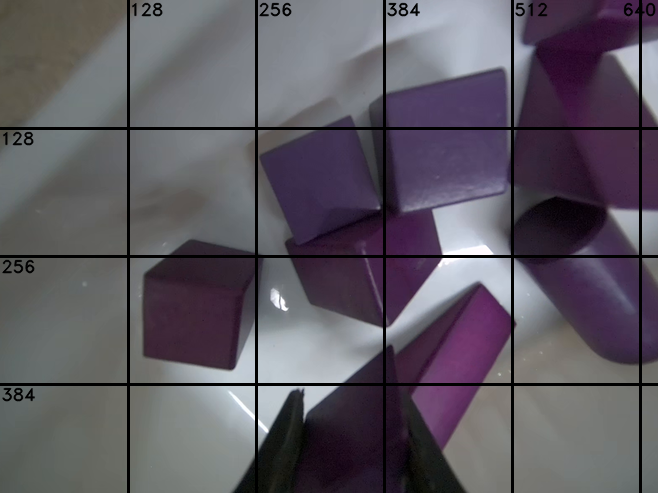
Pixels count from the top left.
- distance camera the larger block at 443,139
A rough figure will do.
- 3 inches, roughly.
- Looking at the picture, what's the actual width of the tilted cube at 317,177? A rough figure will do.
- 1 inch or so.
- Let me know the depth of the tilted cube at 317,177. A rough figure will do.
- Roughly 3 inches from the viewpoint.
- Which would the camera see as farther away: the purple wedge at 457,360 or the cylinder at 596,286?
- Farther: the purple wedge
